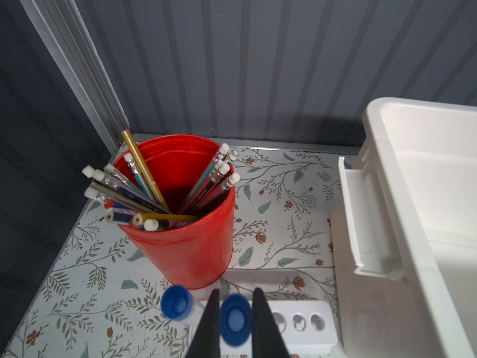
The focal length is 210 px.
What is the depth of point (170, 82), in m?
0.374
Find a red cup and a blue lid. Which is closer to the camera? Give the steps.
Red cup: at (189, 252), depth ≈ 17.6 cm
Blue lid: at (236, 311), depth ≈ 7.8 cm
Depths: 7.8 < 17.6
Closer: blue lid
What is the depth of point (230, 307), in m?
0.080
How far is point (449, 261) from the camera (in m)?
0.286
